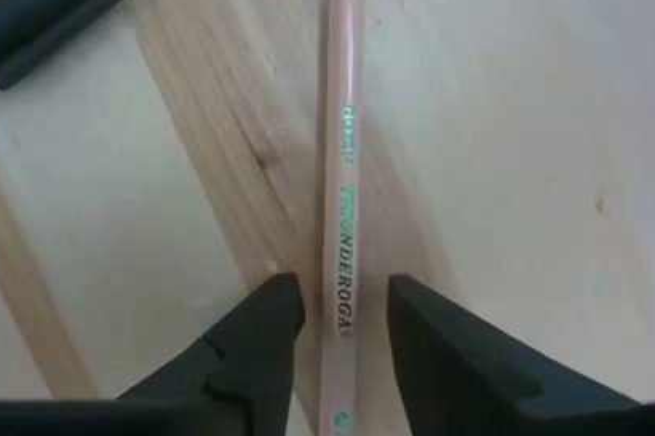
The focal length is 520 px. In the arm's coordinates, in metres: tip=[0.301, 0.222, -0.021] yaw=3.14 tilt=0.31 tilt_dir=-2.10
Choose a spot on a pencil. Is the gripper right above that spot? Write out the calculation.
Pencil: at (341, 218)
Where the gripper would land: (343, 293)
Gap right in the picture ≈ -0.002 m
Gap up in the picture ≈ 0.017 m
Picture right, in the arm's axes = (cos(yaw), sin(yaw)) = (cos(3.14), sin(3.14)) = (-1.000, 0.002)
Picture up, in the arm's axes = (-sin(yaw), cos(yaw)) = (-0.002, -1.000)
Move = gap right × picture right + gap up × picture up = -0.002 × (-1.000, 0.002) + 0.017 × (-0.002, -1.000) = (0.002, -0.017) m
New position = tip + move = (0.301, 0.222) + (0.002, -0.017) = (0.303, 0.205) m
Length of the move = √(0.002² + (-0.017)²) = 0.017 m
Lined up (within 0.02 m)? 0.017 < 0.02, so yes
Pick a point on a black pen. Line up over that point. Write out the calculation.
Black pen: at (32, 2)
Where the gripper would land: (343, 293)
Gap right in the picture ≈ -0.056 m
Gap up in the picture ≈ 0.055 m
Picture right, in the arm's axes = (cos(yaw), sin(yaw)) = (cos(3.14), sin(3.14)) = (-1.000, 0.002)
Picture up, in the arm's axes = (-sin(yaw), cos(yaw)) = (-0.002, -1.000)
Move = gap right × picture right + gap up × picture up = -0.056 × (-1.000, 0.002) + 0.055 × (-0.002, -1.000) = (0.056, -0.055) m
New position = tip + move = (0.301, 0.222) + (0.056, -0.055) = (0.357, 0.167) m
Length of the move = √(0.056² + (-0.055)²) = 0.078 m
Lined up before moving (within 0.02 m)? 0.078 ≥ 0.02, so no
